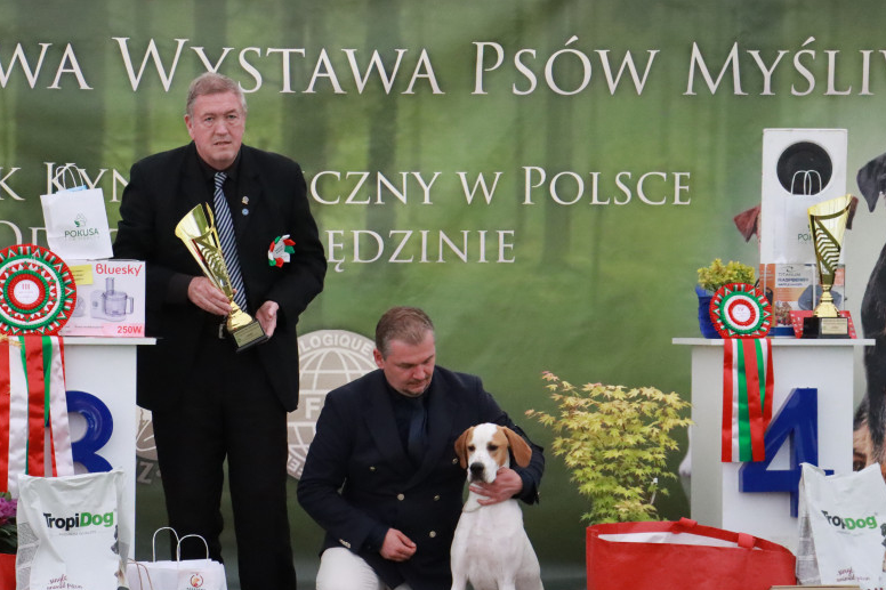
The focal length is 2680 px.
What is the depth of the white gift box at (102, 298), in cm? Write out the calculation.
Endpoints: (59, 331), (144, 331)
Physical size: about 25.9 cm
Apparent size = 144 - 59 = 85 px
Distance = focal length * physical size / apparent size = 2680 * 25.9 / 85 = 816.6 cm
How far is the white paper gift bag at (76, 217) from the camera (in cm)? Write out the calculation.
Endpoints: (68, 165), (82, 259)
Physical size: about 29.1 cm
Apparent size = sqrt((82 - 68)^2 + (259 - 165)^2) = 95 px
Distance = focal length * physical size / apparent size = 2680 * 29.1 / 95 = 820.9 cm
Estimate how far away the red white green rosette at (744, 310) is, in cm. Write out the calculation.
Endpoints: (709, 310), (771, 310)
Physical size: about 21.1 cm
Apparent size = 771 - 709 = 62 px
Distance = focal length * physical size / apparent size = 2680 * 21.1 / 62 = 912.1 cm
